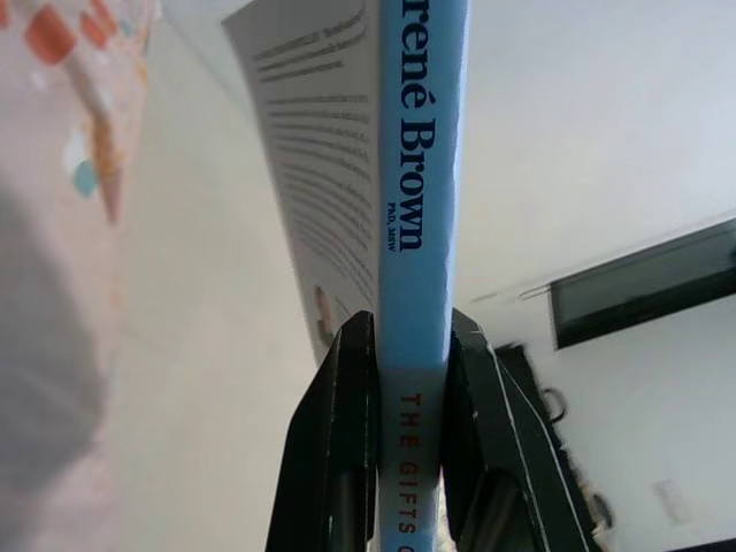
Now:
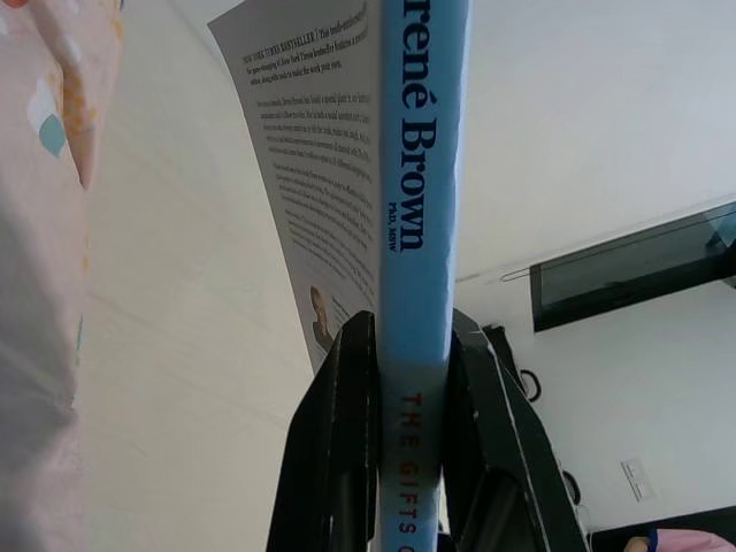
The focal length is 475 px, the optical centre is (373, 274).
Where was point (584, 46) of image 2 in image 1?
[589, 66]
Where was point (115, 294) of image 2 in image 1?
[142, 325]
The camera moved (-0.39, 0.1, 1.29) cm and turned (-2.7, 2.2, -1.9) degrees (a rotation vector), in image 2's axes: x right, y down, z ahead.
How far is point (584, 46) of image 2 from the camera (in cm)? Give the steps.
In image 1: (589, 66)
Lens distortion: small
Corrected for the turn = (589, 66) rotated by (2.7, -2.2, 1.9) degrees = (579, 50)
Shift in x = 579 − 584 = -5 px, too small to triangulate
Depth by eye ≈ 90.4 cm
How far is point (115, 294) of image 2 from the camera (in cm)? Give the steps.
In image 1: (142, 325)
Lens distortion: small
Corrected for the turn = (142, 325) rotated by (2.7, -2.2, 1.9) degrees = (119, 295)
Shift in x = 119 − 115 = 4 px, too small to triangulate
Depth by eye ≈ 37.1 cm
